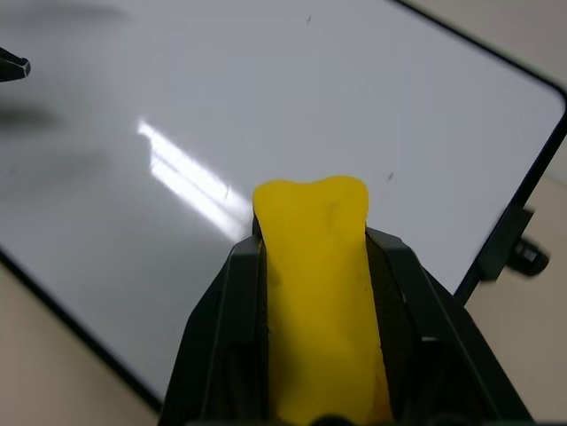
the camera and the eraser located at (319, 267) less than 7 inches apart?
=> yes
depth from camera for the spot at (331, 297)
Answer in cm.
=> 8.8 centimetres
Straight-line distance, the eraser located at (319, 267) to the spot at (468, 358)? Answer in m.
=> 0.041 metres
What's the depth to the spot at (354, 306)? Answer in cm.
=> 8.7 centimetres
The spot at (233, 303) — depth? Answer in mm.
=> 68 millimetres
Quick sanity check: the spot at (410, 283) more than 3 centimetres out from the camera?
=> yes
